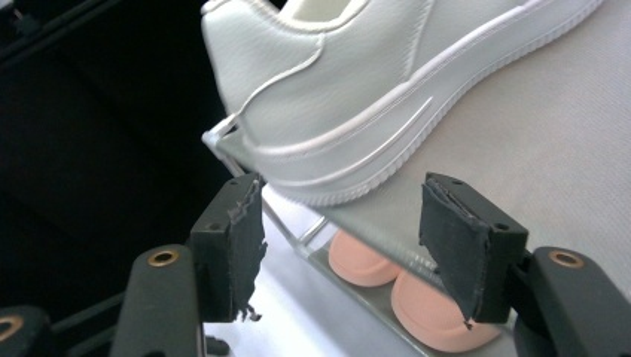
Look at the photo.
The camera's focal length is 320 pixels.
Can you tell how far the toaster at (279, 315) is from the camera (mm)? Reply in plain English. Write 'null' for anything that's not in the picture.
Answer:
null
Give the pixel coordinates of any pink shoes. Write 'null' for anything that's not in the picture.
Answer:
(417, 298)
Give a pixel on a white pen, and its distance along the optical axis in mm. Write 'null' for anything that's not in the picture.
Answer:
null
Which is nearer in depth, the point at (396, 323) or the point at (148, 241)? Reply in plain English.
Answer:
Out of the point at (396, 323) and the point at (148, 241), closest to the camera is the point at (396, 323).
